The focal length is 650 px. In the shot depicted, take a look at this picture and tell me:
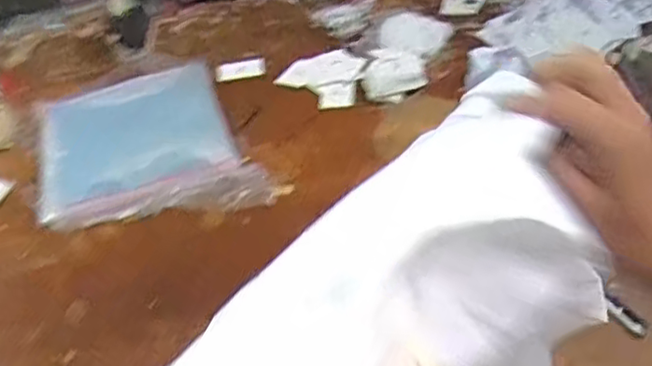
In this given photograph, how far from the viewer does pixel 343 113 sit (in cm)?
124.4

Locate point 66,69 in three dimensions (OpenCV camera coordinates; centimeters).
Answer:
(-58.1, -25.4, 146.3)

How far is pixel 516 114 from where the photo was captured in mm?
344

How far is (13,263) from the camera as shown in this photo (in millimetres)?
1005

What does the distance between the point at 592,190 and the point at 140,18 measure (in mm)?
1343

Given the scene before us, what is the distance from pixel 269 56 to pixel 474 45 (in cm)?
47.0

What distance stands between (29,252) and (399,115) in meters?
0.653

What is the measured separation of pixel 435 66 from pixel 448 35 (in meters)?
0.078

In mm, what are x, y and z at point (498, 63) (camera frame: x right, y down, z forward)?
(311, -215, 1177)

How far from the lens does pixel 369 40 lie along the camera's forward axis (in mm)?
1400

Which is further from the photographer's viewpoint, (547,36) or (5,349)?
(547,36)

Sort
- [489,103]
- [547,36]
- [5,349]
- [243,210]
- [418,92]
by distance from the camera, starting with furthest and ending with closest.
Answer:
1. [547,36]
2. [418,92]
3. [243,210]
4. [5,349]
5. [489,103]

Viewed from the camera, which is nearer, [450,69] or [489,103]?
[489,103]

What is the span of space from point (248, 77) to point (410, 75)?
320 millimetres

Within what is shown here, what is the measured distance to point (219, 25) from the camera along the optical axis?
142.5 cm

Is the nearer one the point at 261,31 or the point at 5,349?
the point at 5,349

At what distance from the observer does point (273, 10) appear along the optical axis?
4.674 feet

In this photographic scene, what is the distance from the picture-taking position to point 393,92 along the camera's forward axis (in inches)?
49.86

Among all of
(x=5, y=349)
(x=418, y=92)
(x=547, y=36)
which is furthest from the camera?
(x=547, y=36)

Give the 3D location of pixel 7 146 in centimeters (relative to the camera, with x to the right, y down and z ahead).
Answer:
(-57.6, -6.7, 118.0)

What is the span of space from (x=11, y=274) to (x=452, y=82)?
83.9 centimetres

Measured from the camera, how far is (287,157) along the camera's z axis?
1.102m

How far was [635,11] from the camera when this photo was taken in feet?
4.106
